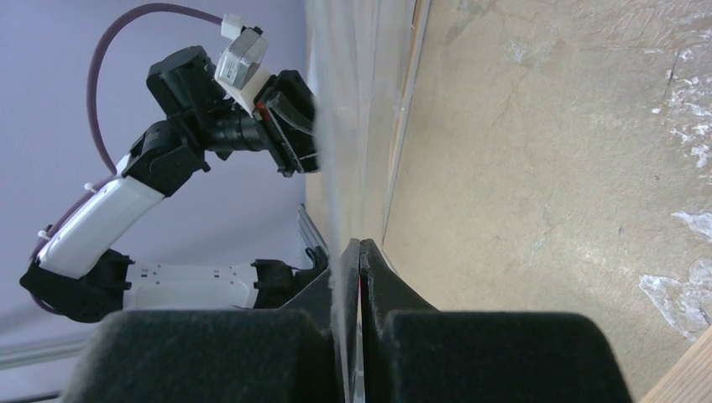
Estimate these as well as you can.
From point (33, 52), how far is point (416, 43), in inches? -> 28.7 in
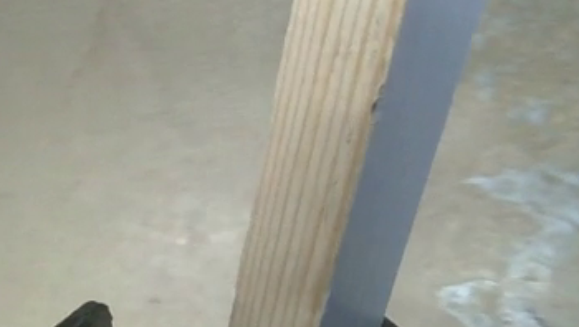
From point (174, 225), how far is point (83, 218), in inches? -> 1.5 in
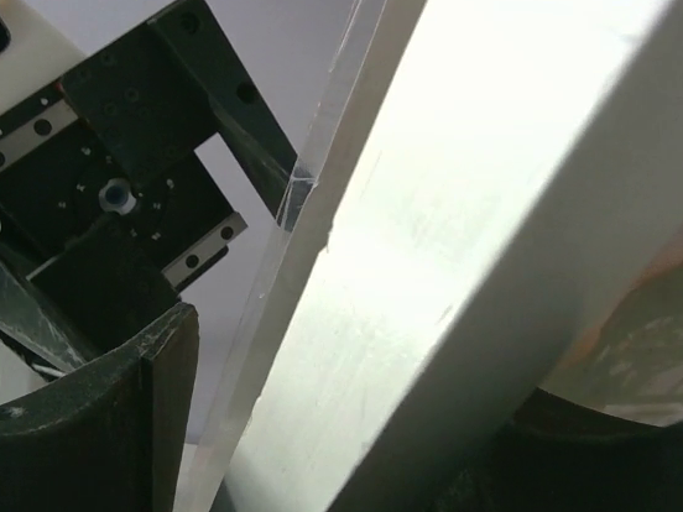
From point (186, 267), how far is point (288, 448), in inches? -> 6.2 in
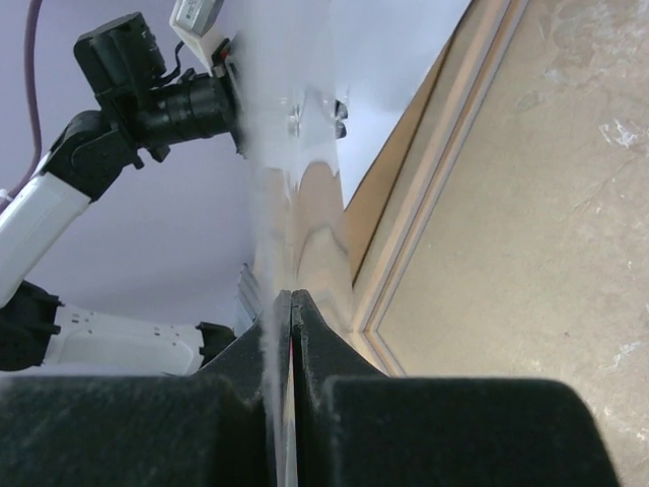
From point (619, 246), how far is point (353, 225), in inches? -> 12.2 in
